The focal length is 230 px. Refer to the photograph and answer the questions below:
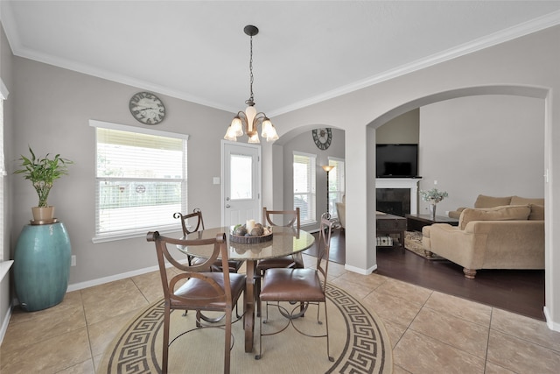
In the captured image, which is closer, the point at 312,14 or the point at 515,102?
the point at 312,14

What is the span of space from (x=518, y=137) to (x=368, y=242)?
5.58m

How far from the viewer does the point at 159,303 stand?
2342 mm

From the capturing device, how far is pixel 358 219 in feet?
10.4

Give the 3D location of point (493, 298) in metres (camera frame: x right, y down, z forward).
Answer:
(2.31, 1.20, 2.46)

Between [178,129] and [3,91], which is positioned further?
[178,129]

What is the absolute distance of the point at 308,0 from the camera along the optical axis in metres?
1.75

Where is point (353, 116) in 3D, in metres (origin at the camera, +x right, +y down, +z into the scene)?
(1.04, -0.99, 3.20)

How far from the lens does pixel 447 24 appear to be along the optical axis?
6.64 feet

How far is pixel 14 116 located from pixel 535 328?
17.1 feet

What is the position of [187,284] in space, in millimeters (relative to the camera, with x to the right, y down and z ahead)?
(-697, 734, 1723)

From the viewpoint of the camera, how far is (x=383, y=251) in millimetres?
4188

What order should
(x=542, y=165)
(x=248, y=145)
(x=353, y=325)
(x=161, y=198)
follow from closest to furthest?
1. (x=353, y=325)
2. (x=161, y=198)
3. (x=248, y=145)
4. (x=542, y=165)

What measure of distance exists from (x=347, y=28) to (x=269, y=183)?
2874 millimetres

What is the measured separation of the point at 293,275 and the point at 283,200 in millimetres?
3042

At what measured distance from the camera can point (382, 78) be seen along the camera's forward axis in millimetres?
2900

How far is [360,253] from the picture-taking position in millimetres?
3143

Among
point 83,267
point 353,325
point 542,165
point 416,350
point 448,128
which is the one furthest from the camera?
point 448,128

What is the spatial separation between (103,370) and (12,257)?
5.65ft

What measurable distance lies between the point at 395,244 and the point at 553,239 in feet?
9.03

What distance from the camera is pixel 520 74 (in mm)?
2064

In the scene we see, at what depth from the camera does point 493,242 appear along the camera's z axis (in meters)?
2.94

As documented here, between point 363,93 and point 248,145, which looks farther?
point 248,145
